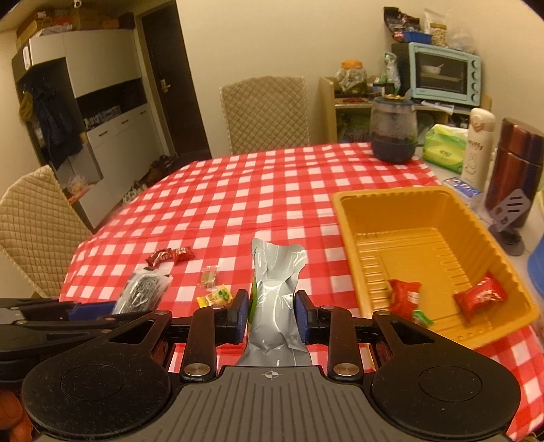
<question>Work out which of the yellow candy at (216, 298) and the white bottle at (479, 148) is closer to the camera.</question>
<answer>the yellow candy</answer>
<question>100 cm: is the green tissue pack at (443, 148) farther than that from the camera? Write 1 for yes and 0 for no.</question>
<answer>0</answer>
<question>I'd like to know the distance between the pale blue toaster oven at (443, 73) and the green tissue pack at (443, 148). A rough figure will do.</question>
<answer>81 cm</answer>
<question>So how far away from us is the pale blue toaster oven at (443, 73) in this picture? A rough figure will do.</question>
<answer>87 cm</answer>
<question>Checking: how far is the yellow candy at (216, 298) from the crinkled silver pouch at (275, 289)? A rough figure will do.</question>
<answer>20 cm</answer>
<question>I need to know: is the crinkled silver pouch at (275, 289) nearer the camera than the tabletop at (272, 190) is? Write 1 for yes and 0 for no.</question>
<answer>1</answer>
